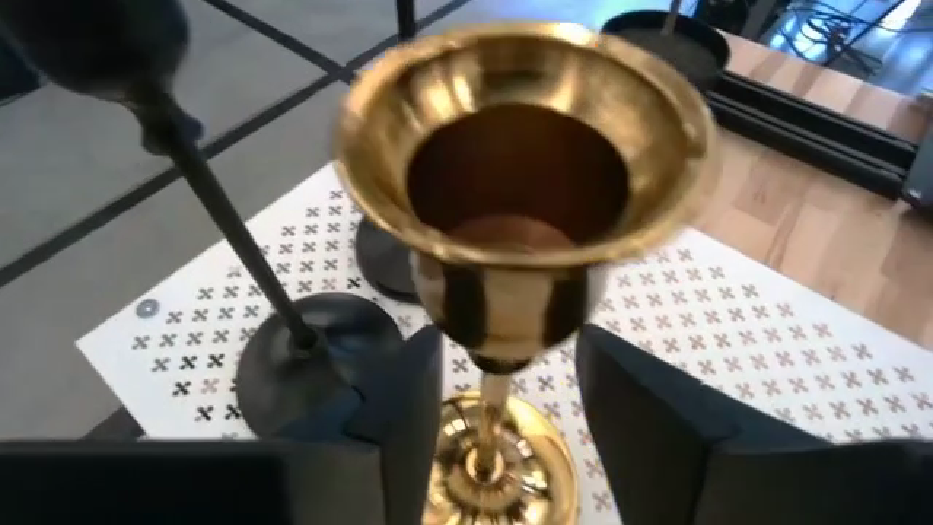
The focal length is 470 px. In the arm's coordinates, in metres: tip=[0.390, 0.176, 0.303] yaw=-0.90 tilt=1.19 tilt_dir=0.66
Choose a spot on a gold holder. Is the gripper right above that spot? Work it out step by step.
Gold holder: pixel (526, 136)
Where the gripper would land: (495, 502)
Gap right in the picture ≈ 0.001 m
Gap up in the picture ≈ 0.024 m
Picture right, in the arm's axes = (cos(yaw), sin(yaw)) = (cos(-0.90), sin(-0.90)) = (0.622, -0.783)
Picture up, in the arm's axes = (-sin(yaw), cos(yaw)) = (0.783, 0.622)
Move = gap right · picture right + gap up · picture up = 0.001 · (0.622, -0.783) + 0.024 · (0.783, 0.622) = (0.019, 0.014) m
Target = tip + move = (0.390, 0.176) + (0.019, 0.014) = (0.409, 0.190) m
Length of the move = √(0.019² + 0.014²) = 0.024 m
Lined up (within 0.02 m)? 0.024 ≥ 0.02, so no
